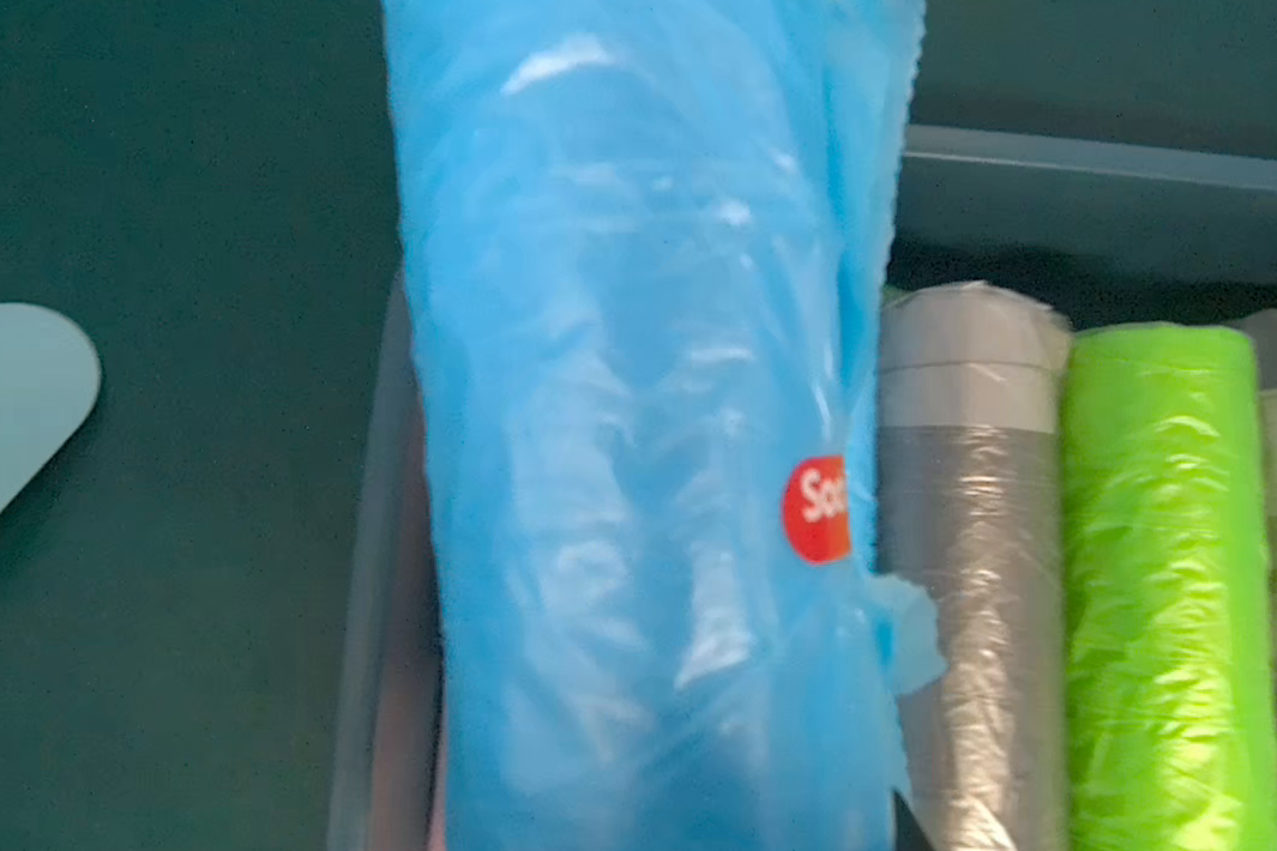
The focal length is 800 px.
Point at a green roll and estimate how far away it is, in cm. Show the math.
Location: (1175, 788)
Endpoints: (1067, 675), (1269, 671)
Span in the image = √((1269 − 1067)² + (675 − 671)²) = 202 px
True span ≈ 4.2 cm
Distance = focal length × true span / span in the image = 800 × 4.2 / 202 = 16.6 cm
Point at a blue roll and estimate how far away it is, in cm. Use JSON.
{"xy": [648, 103], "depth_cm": 6.5}
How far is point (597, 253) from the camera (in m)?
0.063
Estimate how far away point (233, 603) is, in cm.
22.6
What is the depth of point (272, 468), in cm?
23.2
